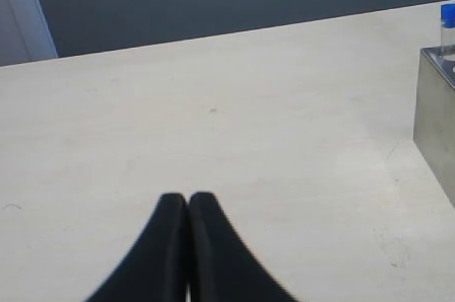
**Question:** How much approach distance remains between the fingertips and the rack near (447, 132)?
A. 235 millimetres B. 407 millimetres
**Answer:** A

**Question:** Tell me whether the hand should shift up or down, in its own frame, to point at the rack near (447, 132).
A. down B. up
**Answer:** A

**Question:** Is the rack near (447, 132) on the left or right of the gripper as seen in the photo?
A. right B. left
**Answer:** A

